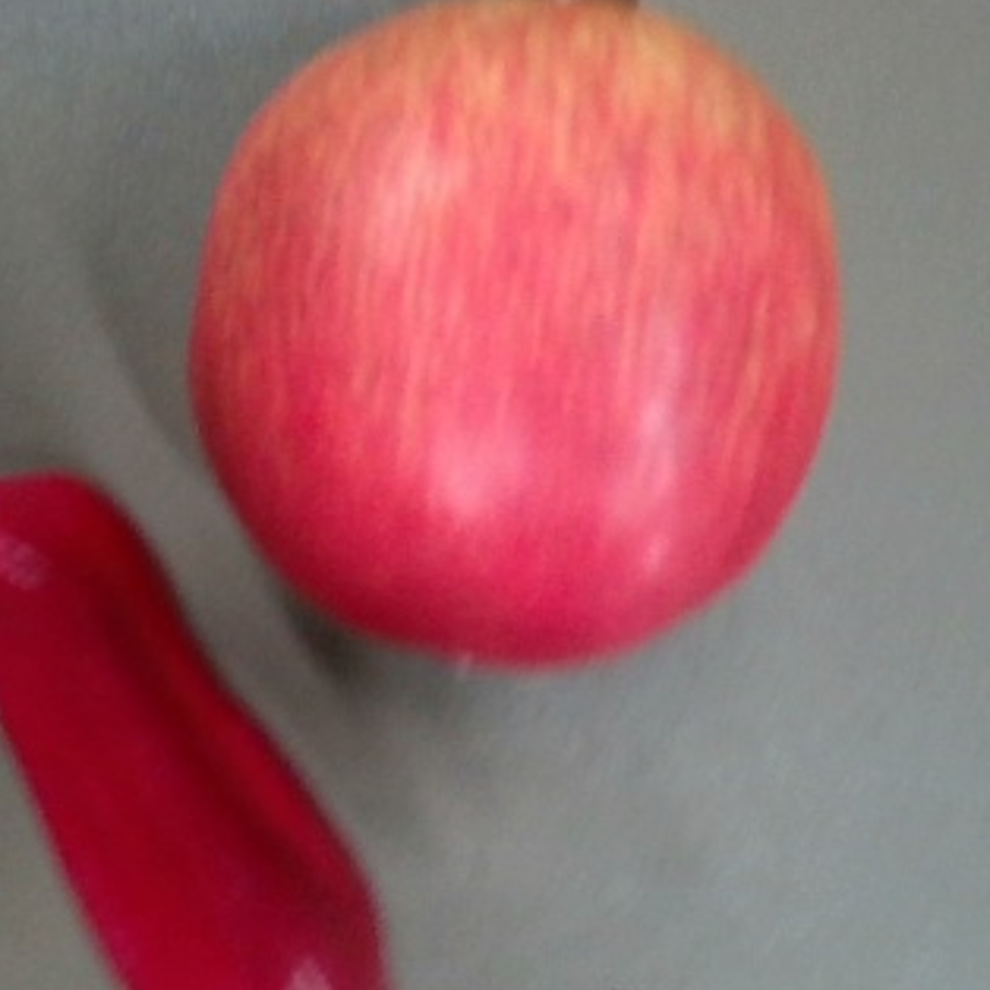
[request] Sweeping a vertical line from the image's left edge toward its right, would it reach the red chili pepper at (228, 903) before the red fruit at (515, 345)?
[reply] yes
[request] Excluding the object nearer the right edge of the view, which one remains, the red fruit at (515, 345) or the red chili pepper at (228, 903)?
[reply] the red chili pepper
